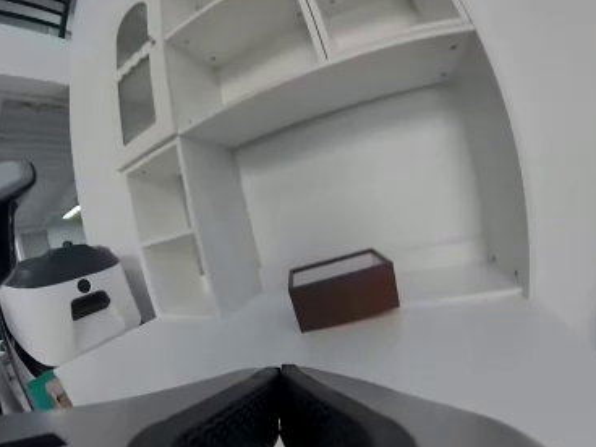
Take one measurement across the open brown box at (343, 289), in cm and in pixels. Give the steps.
Real span ≈ 19.5 cm
Edge pixels: (291, 303), (395, 277)
Span in the image = √((395 - 291)² + (303 - 277)²) = 107 px
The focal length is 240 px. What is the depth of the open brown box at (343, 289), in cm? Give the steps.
Depth = focal length × real span / span in the image = 240 × 19.5 / 107 = 43.7 cm
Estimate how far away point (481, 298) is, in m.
0.380
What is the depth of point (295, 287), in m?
0.433
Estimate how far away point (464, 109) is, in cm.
45.6
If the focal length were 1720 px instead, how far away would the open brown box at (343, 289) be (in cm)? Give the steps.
Depth = focal length × real span / span in the image = 1720 × 19.5 / 107 = 313.5 cm
